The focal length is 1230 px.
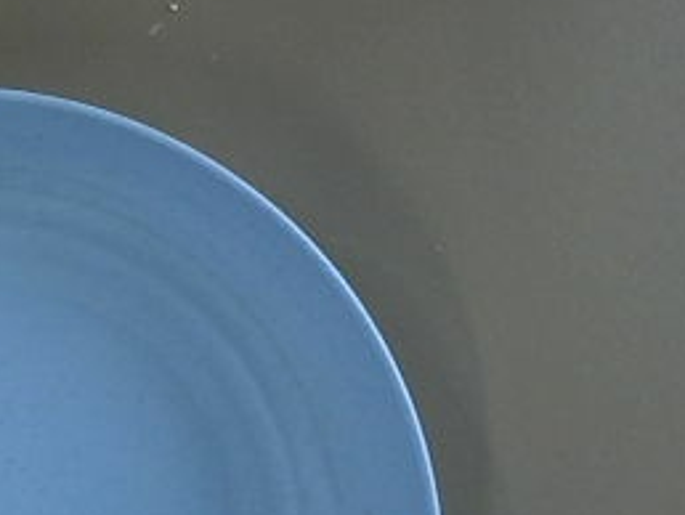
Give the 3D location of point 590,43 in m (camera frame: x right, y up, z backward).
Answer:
(0.065, 0.057, -0.332)

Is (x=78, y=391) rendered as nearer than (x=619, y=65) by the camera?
Yes

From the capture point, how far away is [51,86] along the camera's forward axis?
0.312 metres

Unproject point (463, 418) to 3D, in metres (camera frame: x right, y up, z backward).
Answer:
(0.031, -0.042, -0.325)

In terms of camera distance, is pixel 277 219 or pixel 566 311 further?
pixel 566 311

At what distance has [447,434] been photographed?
1.065ft

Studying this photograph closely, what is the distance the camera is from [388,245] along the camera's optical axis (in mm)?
324

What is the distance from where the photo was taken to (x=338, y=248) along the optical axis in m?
0.322

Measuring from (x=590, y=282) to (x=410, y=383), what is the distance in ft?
0.178

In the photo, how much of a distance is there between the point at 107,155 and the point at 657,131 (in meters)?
0.145

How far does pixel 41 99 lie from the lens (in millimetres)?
286

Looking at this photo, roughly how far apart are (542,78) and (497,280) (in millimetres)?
55

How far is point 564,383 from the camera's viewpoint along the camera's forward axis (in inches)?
12.95

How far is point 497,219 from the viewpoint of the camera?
0.327 m

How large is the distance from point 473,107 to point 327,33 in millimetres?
43

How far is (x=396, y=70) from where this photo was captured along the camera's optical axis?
325 millimetres

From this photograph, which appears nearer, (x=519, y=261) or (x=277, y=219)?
(x=277, y=219)

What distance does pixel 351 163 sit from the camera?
0.323m

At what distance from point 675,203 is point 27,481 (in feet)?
0.599

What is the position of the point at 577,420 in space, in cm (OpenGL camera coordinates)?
(6.1, -4.2, -32.9)

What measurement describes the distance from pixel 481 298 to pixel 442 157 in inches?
1.50
